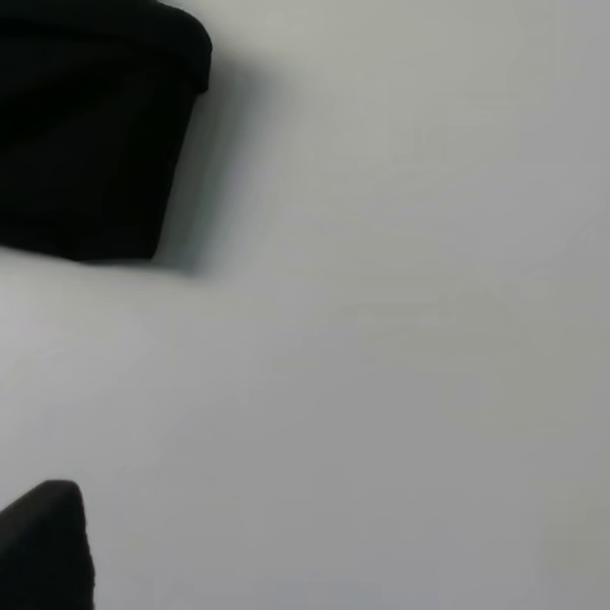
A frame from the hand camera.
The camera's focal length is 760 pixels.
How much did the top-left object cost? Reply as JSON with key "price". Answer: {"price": "can't tell from the photo"}
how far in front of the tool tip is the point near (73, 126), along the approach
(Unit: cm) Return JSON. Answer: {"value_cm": 30.4}
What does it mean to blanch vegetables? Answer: Boil briefly, then chill in ice water.
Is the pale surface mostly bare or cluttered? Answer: The pale surface is mostly bare.
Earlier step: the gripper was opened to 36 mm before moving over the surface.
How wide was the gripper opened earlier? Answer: The gripper was opened to 36 mm.
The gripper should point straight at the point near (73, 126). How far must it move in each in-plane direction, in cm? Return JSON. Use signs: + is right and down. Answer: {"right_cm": -14.8, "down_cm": -1.0}
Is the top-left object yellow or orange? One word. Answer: Black
